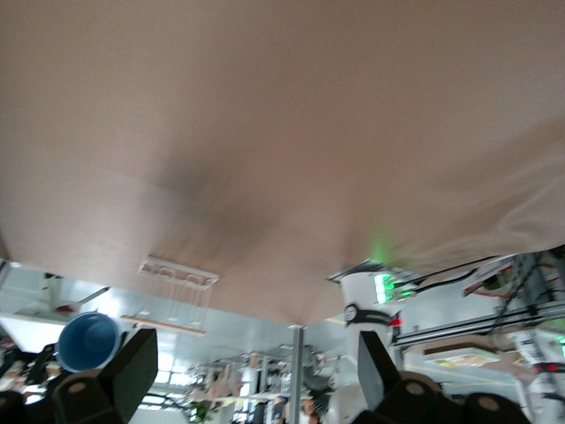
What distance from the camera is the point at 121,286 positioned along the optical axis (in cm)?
130.8

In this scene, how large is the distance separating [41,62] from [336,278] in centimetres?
87.8

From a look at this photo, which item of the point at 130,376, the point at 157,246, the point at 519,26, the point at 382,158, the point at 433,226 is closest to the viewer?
the point at 130,376

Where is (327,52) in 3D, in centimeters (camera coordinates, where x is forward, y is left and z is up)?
(42.3, -5.3, 20.0)

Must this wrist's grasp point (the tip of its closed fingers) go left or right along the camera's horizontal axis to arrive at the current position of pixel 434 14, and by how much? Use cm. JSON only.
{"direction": "right", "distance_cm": 17.7}

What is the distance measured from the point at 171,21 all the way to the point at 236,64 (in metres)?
0.090

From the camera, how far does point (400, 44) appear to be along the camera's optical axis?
40.7 centimetres

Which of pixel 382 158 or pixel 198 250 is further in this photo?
pixel 198 250

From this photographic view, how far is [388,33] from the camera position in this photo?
1.298ft

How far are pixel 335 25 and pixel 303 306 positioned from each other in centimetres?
111.8

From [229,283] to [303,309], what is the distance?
0.359 meters

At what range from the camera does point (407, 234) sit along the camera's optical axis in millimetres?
796

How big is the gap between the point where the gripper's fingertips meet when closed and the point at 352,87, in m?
0.393

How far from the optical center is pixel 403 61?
425 mm

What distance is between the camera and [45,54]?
460 mm

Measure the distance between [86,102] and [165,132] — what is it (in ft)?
0.403

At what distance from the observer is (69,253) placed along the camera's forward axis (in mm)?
1066

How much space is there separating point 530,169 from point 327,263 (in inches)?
21.29

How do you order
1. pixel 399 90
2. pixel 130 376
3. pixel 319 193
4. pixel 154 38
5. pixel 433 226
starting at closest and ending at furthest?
1. pixel 130 376
2. pixel 154 38
3. pixel 399 90
4. pixel 319 193
5. pixel 433 226

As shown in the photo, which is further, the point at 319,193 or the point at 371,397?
the point at 319,193

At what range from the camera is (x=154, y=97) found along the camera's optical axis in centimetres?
50.9

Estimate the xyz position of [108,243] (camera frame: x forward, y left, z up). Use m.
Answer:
(0.976, 0.508, -0.086)

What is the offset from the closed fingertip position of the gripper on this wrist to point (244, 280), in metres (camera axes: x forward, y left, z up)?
(0.979, 0.125, -0.164)

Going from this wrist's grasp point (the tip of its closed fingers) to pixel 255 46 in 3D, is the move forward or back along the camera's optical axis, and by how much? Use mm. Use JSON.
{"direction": "forward", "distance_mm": 261}

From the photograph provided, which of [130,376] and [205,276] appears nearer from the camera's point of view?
[130,376]

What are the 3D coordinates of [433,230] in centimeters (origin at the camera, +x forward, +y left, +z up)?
(77.4, -33.7, -4.0)

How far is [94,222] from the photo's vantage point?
87.0 cm
